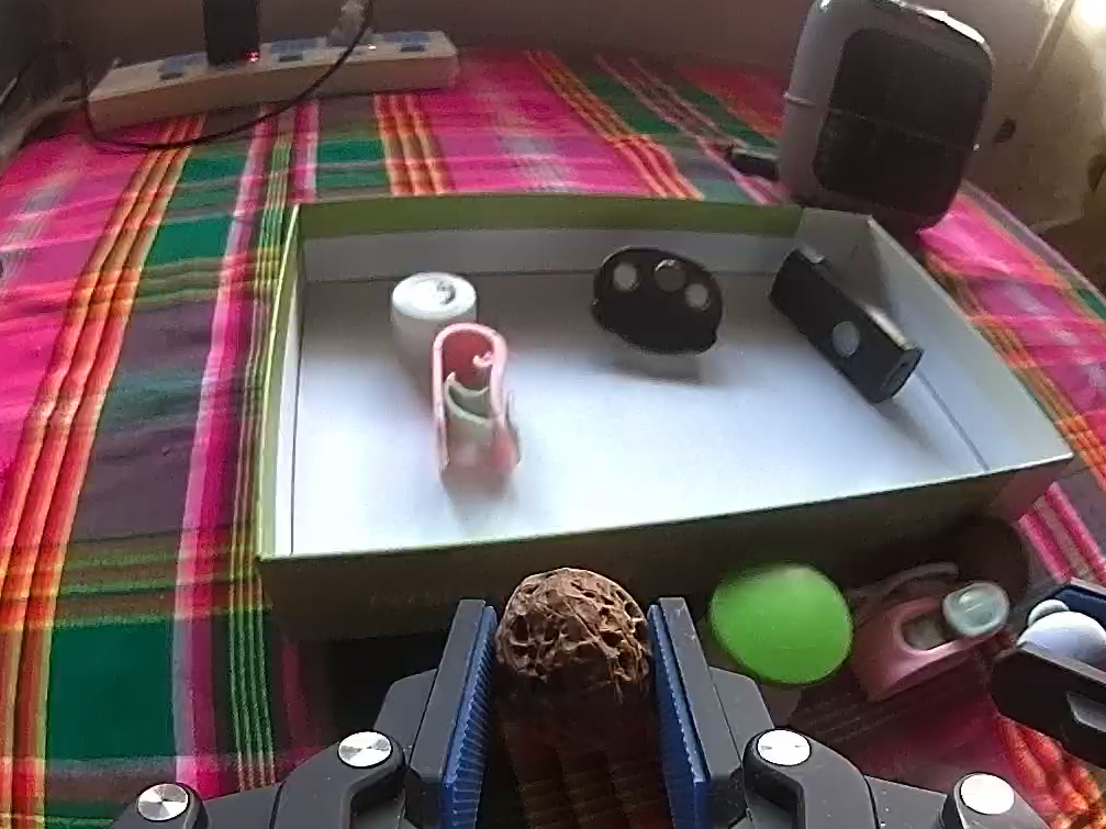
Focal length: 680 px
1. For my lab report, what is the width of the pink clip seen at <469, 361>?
The pink clip seen at <469, 361>: about 2.1 cm.
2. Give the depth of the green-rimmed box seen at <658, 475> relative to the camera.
That's 19.7 cm.
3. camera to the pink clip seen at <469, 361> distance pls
Maybe 19.8 cm.
